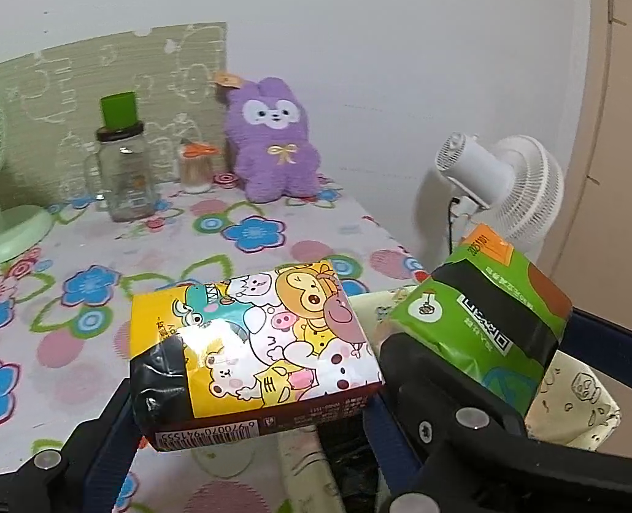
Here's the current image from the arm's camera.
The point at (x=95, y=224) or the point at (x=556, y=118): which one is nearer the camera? point at (x=95, y=224)
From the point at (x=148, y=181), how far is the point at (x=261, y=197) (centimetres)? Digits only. 17
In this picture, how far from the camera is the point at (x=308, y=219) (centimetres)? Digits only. 54
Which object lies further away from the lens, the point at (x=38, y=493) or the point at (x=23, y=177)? point at (x=23, y=177)
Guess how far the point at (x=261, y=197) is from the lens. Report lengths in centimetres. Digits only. 57
